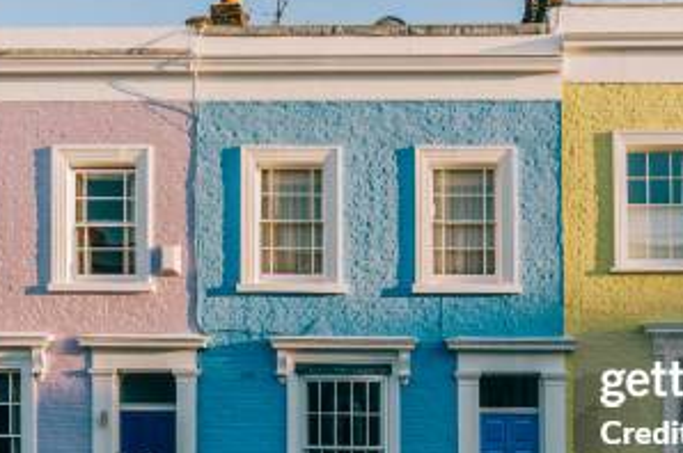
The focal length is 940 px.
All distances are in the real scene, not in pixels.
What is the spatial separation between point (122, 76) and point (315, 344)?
4.34m

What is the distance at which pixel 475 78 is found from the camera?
12.3 m

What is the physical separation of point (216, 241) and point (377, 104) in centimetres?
276

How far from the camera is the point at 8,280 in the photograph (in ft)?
41.8

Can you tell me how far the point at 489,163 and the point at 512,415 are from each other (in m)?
3.31

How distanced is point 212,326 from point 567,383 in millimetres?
4632

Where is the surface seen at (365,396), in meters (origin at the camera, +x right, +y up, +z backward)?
(0.32, -2.22, -12.22)

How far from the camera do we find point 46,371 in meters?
12.5

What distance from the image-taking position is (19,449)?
41.6ft

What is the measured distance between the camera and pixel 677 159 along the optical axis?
12.1 meters

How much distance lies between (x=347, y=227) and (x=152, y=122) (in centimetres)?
292

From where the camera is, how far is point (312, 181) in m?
12.6

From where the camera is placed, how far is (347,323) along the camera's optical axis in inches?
479

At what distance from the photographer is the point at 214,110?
1267 cm

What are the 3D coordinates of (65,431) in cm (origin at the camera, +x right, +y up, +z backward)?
(-350, -263, -1245)

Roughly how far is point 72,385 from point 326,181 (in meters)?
4.18

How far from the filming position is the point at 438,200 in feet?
40.8

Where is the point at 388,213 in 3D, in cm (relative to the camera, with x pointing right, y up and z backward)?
(63, 16, -1230)
